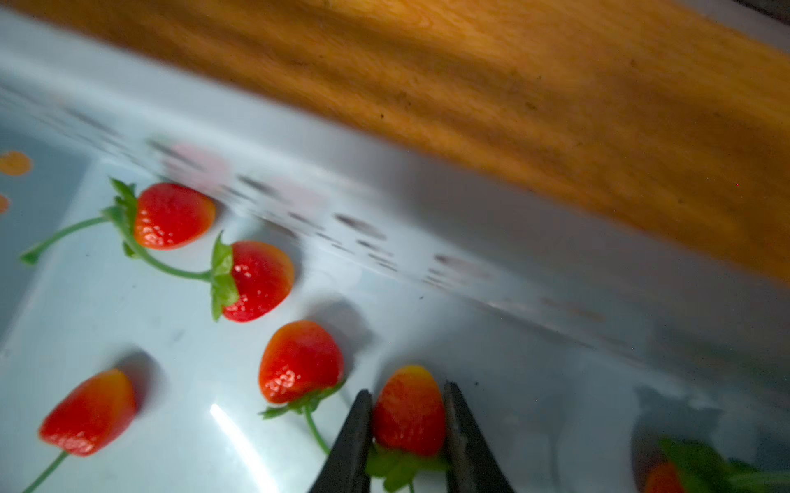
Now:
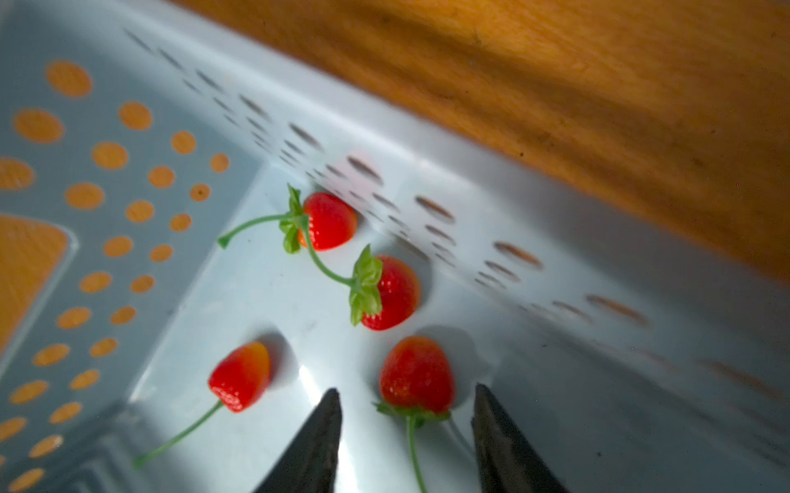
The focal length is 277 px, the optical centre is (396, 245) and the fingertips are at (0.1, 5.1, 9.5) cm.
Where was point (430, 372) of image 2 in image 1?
[316, 353]
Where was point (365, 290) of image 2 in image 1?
[219, 282]
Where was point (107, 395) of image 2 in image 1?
out of view
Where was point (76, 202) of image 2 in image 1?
out of view
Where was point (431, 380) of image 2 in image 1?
[319, 361]
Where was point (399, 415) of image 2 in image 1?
[293, 409]
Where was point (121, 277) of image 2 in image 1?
out of view
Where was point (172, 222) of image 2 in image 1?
out of view
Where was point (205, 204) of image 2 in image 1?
[6, 218]
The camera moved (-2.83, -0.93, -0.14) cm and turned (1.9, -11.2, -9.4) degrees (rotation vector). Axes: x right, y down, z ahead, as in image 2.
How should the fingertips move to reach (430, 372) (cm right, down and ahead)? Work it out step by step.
Match in image 1: (316, 353)
Lens distortion: small
With the camera's turn undone = (316, 353) rotated by (-1.9, 11.2, 9.4) degrees = (355, 349)
Shift in x = 355 − 430 = -75 px
Pixels from centre = 355 − 396 = -41 px
Depth = (focal length × move right − pixels from centre × move ahead) ÷ shift = (277 × (-2.83) − (-41) × (-0.14)) ÷ (-75) = (-783.91 − 5.74) ÷ (-75) = -789.65 ÷ (-75) = 10.5 cm
Right of the camera ≈ 1.3 cm
Down from the camera ≈ 4.5 cm
From the fingertips = (right, down, depth) − fingertips = (1.3, 4.5, 10.5) − (0.1, 5.1, 9.5) = (1.2, -0.6, 1.0) cm
If I closed now, would that point be between the fingertips? maybe
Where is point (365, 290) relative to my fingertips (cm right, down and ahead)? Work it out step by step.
Match in image 1: (219, 282)
Lens distortion: small
With the camera's turn undone = (219, 282) rotated by (-1.9, 11.2, 9.4) degrees = (283, 265)
Shift in x = 283 − 365 = -82 px
Pixels from centre = 283 − 396 = -113 px
Depth = (focal length × move right − pixels from centre × move ahead) ÷ shift = (277 × (-2.83) − (-113) × (-0.14)) ÷ (-82) = (-783.91 − 15.82) ÷ (-82) = -799.73 ÷ (-82) = 9.8 cm
Right of the camera = (x − centre x) × depth ÷ focal length = (365 − 396) × 9.8 ÷ 277 = -1.1 cm
Down from the camera = (y − centre y) × depth ÷ focal length = (290 − 245) × 9.8 ÷ 277 = 1.6 cm
From the fingertips = (right, down, depth) − fingertips = (-1.1, 1.6, 9.8) − (0.1, 5.1, 9.5) = (-1.2, -3.5, 0.3) cm
If I closed now, would that point be between the fingertips? no
